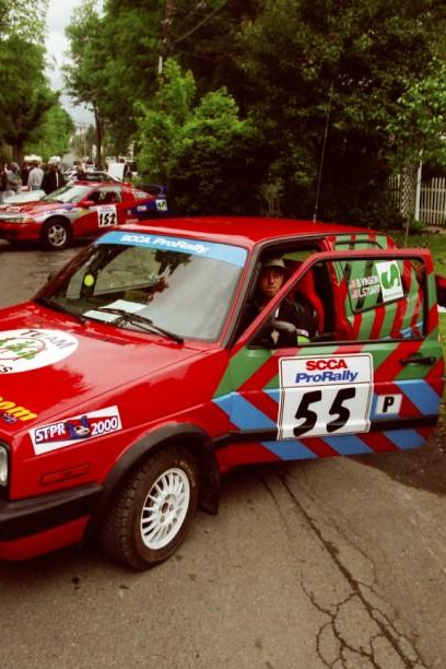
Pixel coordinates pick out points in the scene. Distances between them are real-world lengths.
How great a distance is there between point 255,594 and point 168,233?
7.52ft

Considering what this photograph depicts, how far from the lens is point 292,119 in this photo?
1386 centimetres

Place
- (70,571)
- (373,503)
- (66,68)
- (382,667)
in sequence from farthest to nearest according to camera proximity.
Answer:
(66,68) → (373,503) → (70,571) → (382,667)

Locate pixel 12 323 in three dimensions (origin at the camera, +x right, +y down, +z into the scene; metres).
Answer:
(-1.29, -0.07, 3.98)

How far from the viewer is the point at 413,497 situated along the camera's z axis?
4.39 meters

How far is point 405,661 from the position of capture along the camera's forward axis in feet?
9.28

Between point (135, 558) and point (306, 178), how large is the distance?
11593 mm

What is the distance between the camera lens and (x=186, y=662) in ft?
8.90

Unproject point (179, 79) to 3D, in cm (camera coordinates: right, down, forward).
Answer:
(-114, -666, 1754)

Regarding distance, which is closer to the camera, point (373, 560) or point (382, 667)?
point (382, 667)

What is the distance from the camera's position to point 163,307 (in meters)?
3.84

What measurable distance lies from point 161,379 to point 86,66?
42249 mm

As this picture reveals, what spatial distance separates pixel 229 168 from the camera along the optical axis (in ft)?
52.7

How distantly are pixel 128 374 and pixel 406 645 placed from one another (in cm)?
181

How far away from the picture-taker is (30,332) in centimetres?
377

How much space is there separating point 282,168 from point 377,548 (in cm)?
1164

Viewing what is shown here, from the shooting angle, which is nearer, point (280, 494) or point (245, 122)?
point (280, 494)

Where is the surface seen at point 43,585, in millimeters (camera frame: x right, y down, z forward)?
(-902, 1259, 3172)

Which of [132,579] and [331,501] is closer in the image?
[132,579]

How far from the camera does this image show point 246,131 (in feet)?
51.6

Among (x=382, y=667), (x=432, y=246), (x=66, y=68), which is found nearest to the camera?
(x=382, y=667)

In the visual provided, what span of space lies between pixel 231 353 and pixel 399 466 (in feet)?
6.62

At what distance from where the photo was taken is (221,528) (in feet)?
12.5
